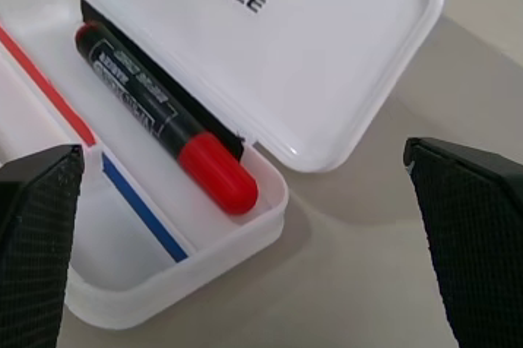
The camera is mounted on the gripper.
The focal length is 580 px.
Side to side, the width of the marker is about 14 millimetres.
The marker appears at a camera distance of 193 millimetres.
